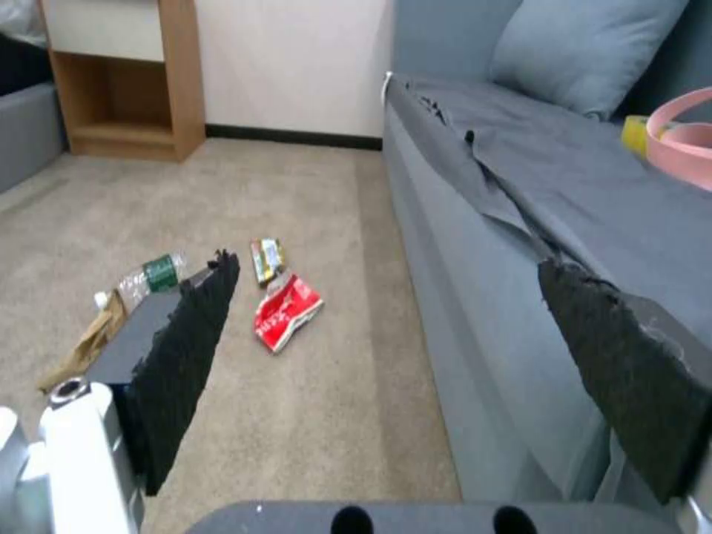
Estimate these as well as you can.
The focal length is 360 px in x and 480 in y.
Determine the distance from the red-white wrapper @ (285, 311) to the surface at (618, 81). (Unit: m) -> 0.878 metres
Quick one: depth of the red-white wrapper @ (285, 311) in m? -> 0.754 metres
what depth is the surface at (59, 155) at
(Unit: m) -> 1.326 metres
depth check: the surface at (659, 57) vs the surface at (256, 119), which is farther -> the surface at (256, 119)
